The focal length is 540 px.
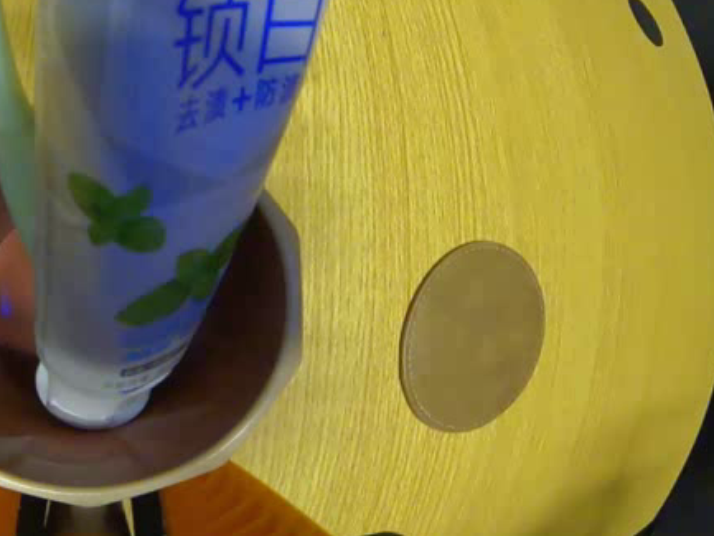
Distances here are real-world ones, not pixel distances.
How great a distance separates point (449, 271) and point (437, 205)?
37 millimetres

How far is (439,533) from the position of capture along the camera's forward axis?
0.961ft

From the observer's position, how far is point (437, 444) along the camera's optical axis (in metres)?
0.276

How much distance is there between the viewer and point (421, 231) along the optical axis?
0.852ft

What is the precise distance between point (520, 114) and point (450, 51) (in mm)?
63

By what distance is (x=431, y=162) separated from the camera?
26.5 centimetres

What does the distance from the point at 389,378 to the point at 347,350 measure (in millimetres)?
32

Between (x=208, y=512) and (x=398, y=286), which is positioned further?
(x=398, y=286)

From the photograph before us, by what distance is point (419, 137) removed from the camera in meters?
0.261

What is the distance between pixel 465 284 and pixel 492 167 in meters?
0.075

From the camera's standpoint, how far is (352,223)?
237mm

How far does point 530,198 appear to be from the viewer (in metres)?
0.311

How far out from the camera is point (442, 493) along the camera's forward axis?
286 millimetres

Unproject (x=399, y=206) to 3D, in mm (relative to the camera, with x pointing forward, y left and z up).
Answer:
(252, -21, 31)

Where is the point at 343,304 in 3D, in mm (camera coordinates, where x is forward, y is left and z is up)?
(235, 5, -18)

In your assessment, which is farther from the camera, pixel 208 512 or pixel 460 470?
pixel 460 470

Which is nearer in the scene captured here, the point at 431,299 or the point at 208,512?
the point at 208,512

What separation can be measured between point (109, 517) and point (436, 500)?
238mm

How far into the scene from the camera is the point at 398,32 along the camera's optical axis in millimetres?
260

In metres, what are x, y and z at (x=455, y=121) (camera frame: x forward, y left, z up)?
(0.277, -0.059, 0.084)

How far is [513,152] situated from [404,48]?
95mm
